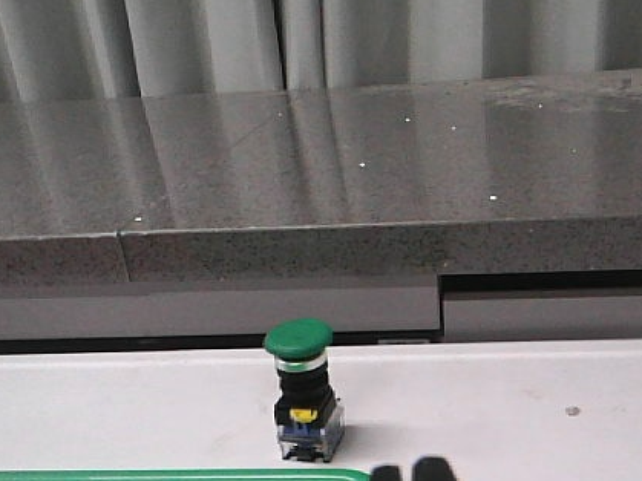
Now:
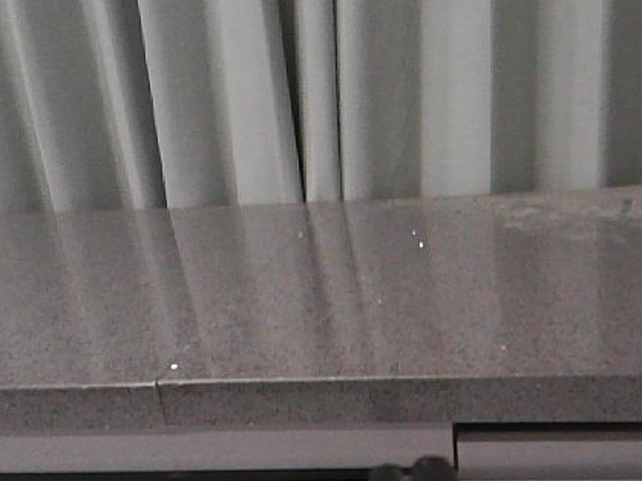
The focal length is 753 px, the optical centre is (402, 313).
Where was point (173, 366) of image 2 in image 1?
[138, 219]
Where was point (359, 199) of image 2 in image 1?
[343, 86]
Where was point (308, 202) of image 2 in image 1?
[289, 90]
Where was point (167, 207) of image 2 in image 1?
[141, 96]
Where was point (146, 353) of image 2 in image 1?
[109, 209]
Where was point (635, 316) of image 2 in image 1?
[634, 169]
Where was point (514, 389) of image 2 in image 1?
[503, 236]
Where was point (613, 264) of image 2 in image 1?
[612, 129]
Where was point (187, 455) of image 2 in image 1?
[156, 317]
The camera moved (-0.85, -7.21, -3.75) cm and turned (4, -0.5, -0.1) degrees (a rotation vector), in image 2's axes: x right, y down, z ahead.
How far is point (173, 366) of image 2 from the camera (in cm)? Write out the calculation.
Match in image 1: (138, 219)
Lens distortion: small
Without the rotation = (138, 219) rotated by (-4, 0.5, 0.1) degrees = (147, 272)
Shift in y = 272 - 366 = -94 px
Pixels from centre = 272 - 313 = -41 px
Depth = (focal length * move down - pixels from centre * move ahead) / shift = (753 * (-7.21) - (-41) * (-3.75)) / (-94) = (-5429.13 - 153.75) / (-94) = -5582.88 / (-94) = 59.4 cm
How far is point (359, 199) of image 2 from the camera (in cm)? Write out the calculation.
Match in image 1: (343, 86)
Lens distortion: small
Without the rotation = (343, 86) rotated by (-4, 0.5, 0.1) degrees = (351, 142)
Shift in y = 142 - 199 = -57 px
Pixels from centre = 142 - 313 = -171 px
Depth = (focal length * move down - pixels from centre * move ahead) / shift = (753 * (-7.21) - (-171) * (-3.75)) / (-57) = (-5429.13 - 641.25) / (-57) = -6070.38 / (-57) = 106.5 cm
